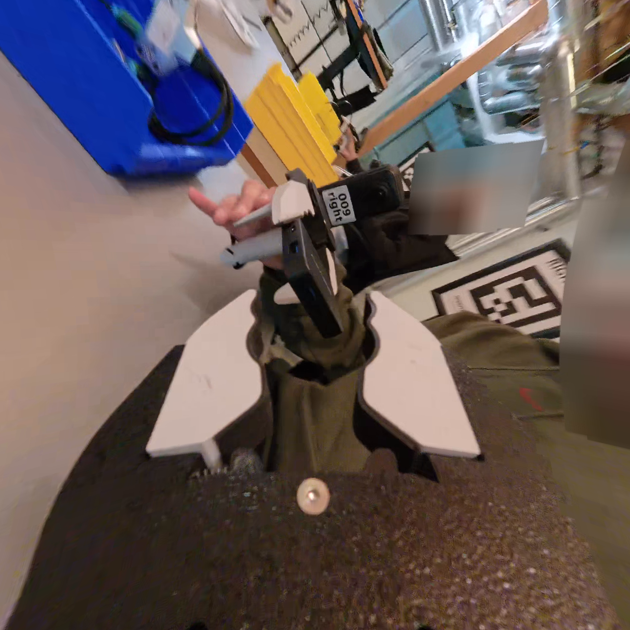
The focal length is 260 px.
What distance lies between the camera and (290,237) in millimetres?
156

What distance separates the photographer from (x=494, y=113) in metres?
3.922

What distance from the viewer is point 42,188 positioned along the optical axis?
0.223 m

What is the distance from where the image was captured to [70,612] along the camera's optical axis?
0.037 meters

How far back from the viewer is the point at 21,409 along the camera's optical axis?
0.164m

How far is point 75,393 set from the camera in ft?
0.616

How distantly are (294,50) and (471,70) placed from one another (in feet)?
11.034

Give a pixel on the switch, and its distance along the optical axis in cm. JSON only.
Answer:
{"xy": [310, 283], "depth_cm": 14.0}

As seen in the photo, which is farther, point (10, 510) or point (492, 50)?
point (492, 50)

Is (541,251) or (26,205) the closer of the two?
(26,205)

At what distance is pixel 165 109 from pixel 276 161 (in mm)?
322

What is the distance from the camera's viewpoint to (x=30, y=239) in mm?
202

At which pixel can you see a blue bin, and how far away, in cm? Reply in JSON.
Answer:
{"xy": [85, 85], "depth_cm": 23.1}

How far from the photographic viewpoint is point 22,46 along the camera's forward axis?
0.756 feet

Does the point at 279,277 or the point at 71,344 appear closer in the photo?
the point at 71,344

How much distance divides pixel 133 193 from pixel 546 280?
2.608 feet

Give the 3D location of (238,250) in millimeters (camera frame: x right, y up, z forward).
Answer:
(-79, 67, 274)

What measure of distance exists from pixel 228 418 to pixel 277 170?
2.296 ft

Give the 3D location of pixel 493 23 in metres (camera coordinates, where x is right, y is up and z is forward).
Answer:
(2.273, 3.713, 3.362)
